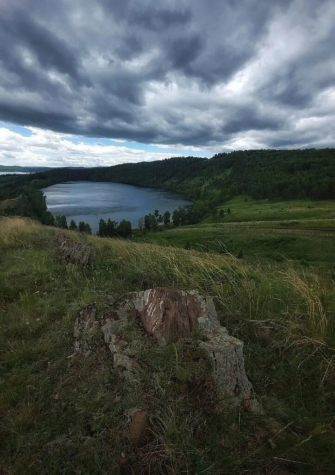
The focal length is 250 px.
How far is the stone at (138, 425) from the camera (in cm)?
224.6
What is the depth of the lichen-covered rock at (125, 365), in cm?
279.5
